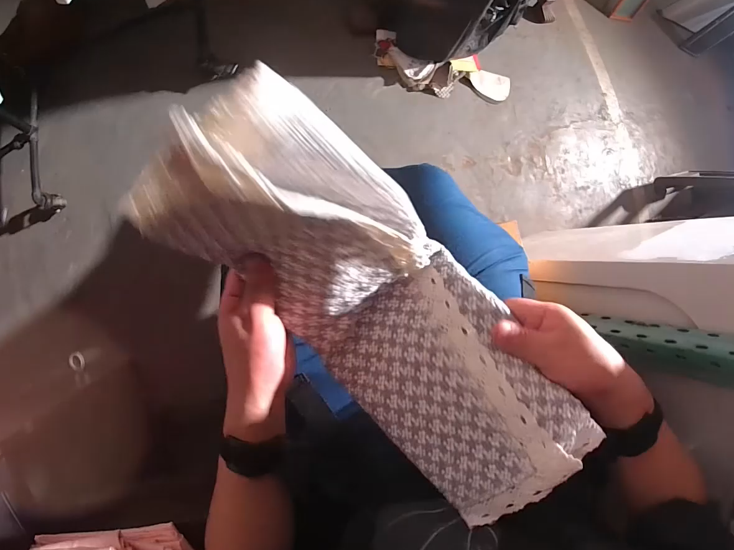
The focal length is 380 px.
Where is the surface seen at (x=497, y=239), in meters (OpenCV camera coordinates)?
(0.168, -0.046, 0.473)

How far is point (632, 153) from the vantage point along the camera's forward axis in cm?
159.2

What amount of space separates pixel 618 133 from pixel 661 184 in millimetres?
353

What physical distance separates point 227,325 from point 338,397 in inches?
6.16

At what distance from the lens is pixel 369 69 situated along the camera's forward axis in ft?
3.912

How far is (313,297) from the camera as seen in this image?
1.074 feet

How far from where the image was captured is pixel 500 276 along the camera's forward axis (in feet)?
1.475

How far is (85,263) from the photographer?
105.7 cm

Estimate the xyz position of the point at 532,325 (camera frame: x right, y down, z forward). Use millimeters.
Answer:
(141, 44, 303)

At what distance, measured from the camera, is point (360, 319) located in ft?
1.205

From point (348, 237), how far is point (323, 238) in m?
0.020

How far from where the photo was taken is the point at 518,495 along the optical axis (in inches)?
10.25

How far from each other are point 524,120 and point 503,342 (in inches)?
53.80

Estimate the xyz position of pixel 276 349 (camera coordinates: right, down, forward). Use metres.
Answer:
(-0.079, 0.065, 0.322)

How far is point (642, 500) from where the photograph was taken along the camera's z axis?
0.845 ft

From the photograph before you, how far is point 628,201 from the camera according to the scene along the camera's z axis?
1.557 m
